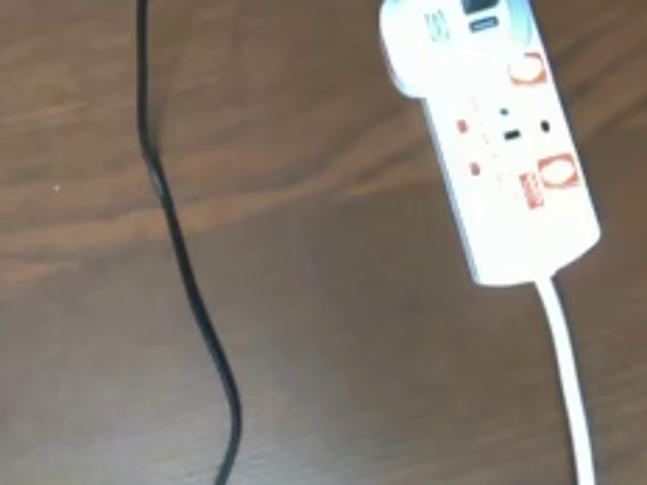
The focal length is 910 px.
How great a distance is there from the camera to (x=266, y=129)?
0.483 metres

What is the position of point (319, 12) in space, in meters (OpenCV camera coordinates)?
(-0.003, -0.125, 0.486)

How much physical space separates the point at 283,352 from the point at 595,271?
16.6cm

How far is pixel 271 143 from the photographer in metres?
0.482

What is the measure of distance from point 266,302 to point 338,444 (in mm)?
82

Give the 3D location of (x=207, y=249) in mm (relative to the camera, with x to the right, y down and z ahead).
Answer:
(-62, 3, 479)

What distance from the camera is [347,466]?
47.1 cm

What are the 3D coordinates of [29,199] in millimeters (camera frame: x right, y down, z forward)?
(-161, -24, 482)

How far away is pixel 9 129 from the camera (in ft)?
1.589

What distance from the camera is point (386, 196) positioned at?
0.479 meters

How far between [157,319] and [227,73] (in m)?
0.137

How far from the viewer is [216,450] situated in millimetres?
472

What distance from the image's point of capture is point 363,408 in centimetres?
47.3

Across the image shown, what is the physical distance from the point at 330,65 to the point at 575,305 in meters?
0.178

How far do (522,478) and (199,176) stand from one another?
227mm

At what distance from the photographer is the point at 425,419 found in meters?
0.472

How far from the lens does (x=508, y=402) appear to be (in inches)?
18.59

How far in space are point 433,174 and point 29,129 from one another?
0.220 meters
